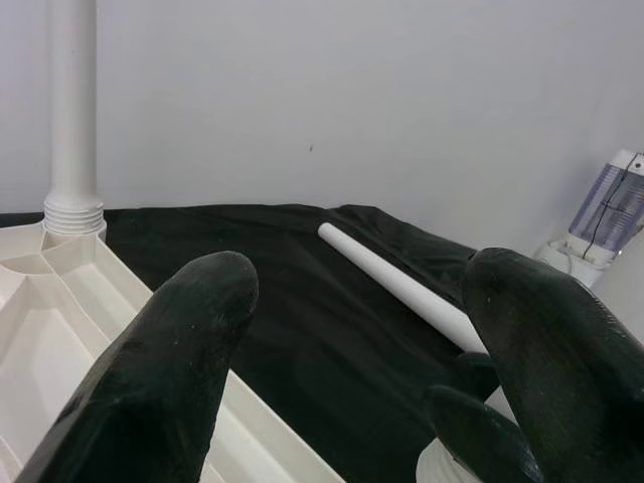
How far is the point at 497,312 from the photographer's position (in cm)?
8.5

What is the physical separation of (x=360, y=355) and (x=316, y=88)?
36.5cm

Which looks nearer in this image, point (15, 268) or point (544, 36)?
point (15, 268)

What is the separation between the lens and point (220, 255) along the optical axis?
0.091 m

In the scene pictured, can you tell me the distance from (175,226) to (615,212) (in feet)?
4.529

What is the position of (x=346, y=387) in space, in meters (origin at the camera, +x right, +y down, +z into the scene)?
(0.020, 0.137, 0.377)

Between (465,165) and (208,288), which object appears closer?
(208,288)

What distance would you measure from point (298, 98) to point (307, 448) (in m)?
0.443

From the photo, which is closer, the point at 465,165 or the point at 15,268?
the point at 15,268

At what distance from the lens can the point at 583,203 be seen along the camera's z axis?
132.8 cm

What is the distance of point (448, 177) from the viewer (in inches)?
32.57

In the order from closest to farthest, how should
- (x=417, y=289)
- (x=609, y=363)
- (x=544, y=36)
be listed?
(x=609, y=363), (x=417, y=289), (x=544, y=36)

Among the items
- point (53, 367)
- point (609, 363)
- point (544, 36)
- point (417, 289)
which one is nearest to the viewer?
point (609, 363)

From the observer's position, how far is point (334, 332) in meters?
0.447

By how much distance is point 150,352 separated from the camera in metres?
0.060

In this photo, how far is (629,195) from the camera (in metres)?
1.275

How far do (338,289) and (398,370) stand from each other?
5.97 inches

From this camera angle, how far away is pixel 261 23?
1.609 ft

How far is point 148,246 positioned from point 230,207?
5.68 inches

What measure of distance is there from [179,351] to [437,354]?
1.401ft

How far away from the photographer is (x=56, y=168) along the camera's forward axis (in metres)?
0.344

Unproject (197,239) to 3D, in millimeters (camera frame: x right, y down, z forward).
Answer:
(-161, 0, 519)

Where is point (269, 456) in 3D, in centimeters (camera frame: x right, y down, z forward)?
(-3.7, 14.3, 26.9)
